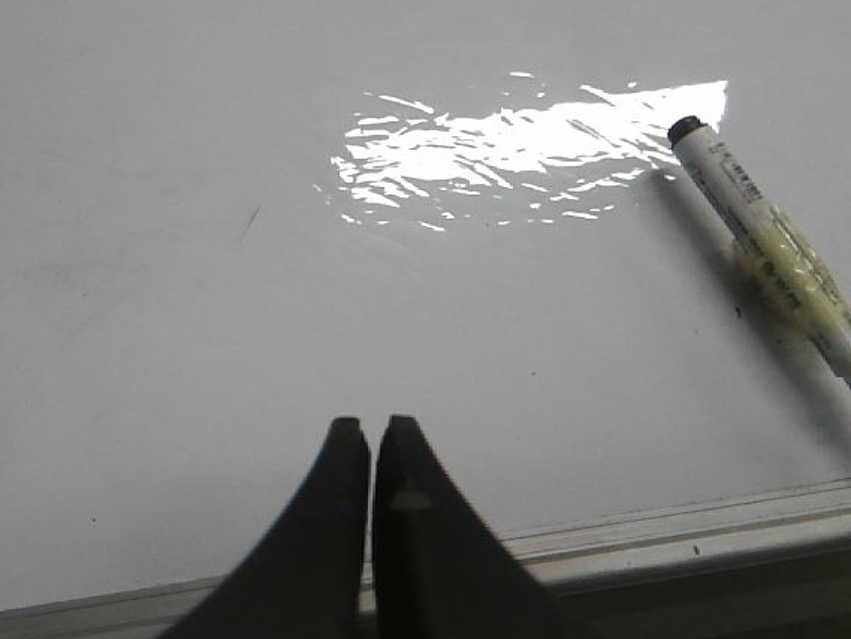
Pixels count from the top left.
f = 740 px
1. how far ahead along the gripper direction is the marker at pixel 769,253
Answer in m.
0.145 m
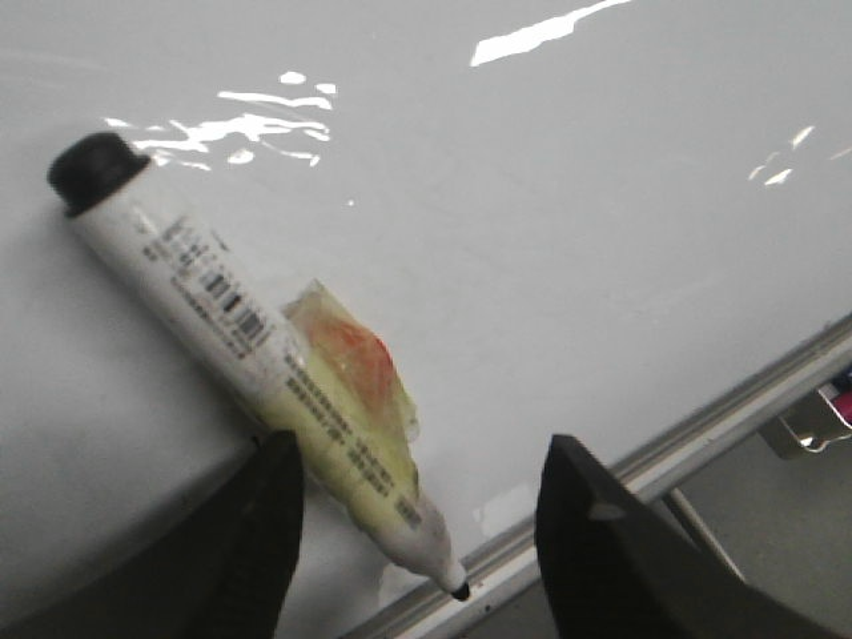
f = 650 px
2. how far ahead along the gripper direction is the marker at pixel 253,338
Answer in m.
0.006 m
